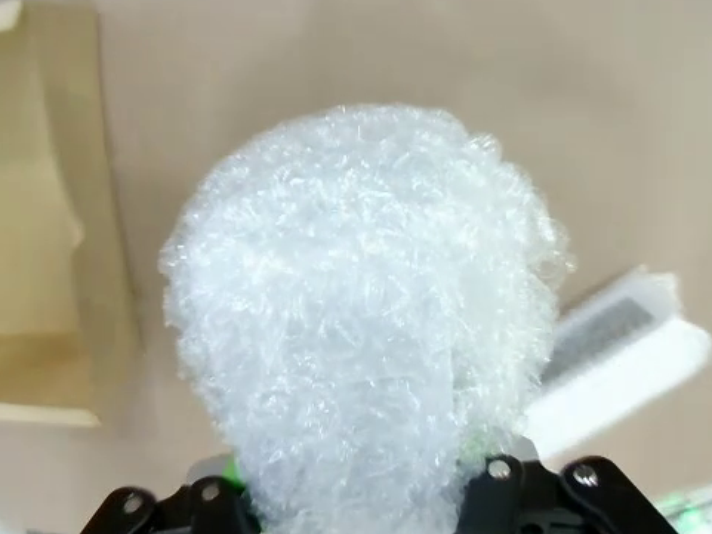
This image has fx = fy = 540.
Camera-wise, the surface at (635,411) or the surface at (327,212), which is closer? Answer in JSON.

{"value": "surface at (327,212)"}

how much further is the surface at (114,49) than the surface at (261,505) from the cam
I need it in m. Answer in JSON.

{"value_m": 0.190}

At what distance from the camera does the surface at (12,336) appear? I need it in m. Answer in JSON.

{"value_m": 0.356}

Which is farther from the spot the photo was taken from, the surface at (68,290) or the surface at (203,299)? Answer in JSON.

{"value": "surface at (68,290)"}

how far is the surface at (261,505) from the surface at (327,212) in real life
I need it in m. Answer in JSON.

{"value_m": 0.062}

